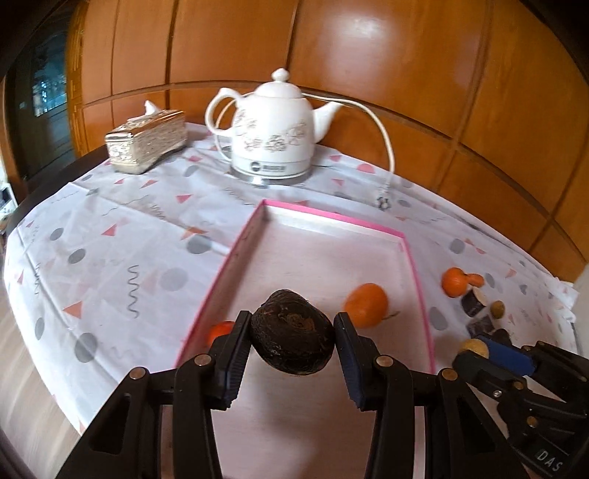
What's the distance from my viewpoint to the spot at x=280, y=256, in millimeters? 247 mm from the camera.
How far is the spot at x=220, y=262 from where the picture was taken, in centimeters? I'd say 23.3 cm.
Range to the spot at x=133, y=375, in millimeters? About 61 mm from the camera.
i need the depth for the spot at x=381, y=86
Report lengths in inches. Looks like 13.1 in.
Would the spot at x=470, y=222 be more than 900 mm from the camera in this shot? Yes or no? No.
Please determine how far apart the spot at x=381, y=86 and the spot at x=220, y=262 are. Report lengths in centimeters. Straight line: 44.1 cm.
